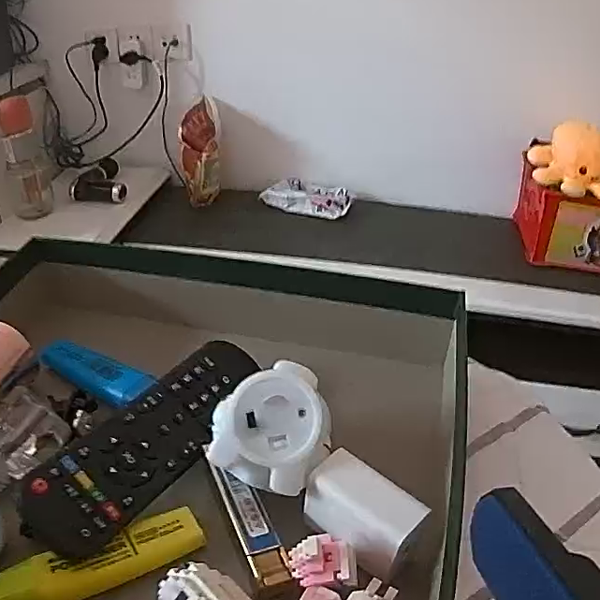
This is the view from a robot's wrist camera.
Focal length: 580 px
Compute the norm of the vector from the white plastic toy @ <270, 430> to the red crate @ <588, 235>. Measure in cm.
98.6 cm.
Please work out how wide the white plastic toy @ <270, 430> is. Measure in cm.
4.7 cm.
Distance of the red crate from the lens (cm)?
92.6 cm.
